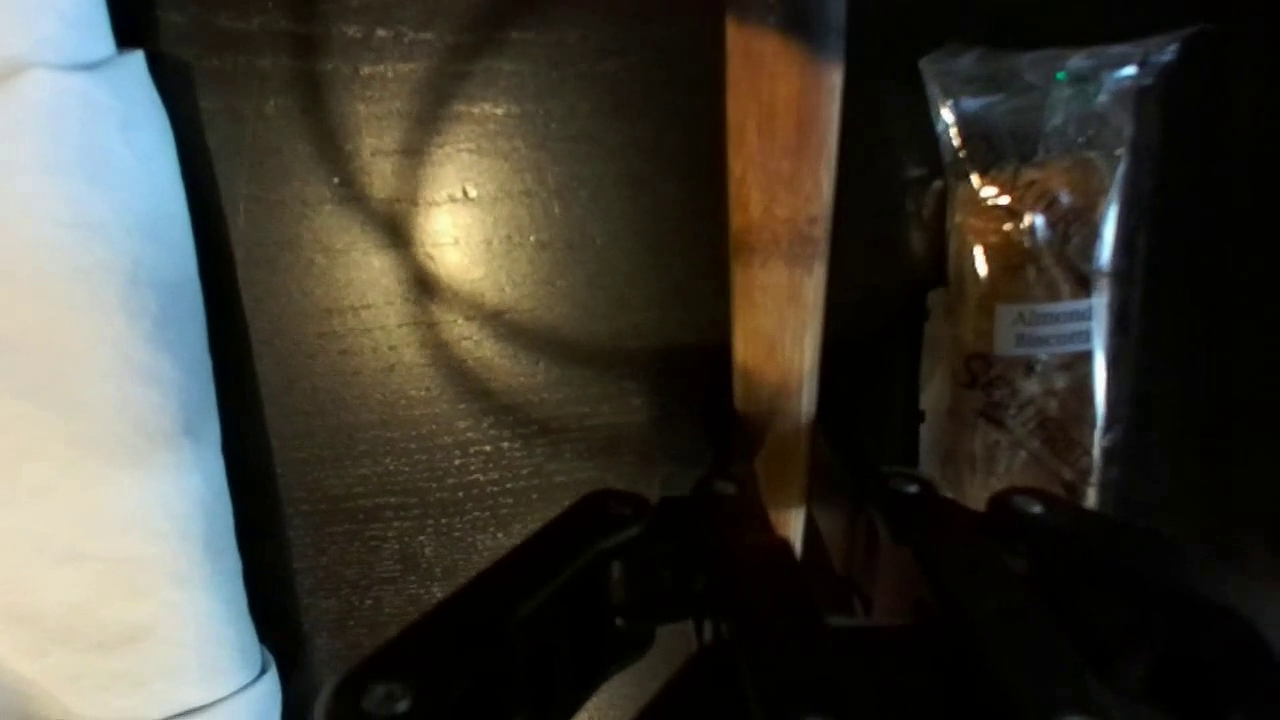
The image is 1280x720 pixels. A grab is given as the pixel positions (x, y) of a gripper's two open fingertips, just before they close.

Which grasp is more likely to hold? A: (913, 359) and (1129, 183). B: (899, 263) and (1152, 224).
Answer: B

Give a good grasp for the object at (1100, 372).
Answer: [[885, 277], [1150, 274]]

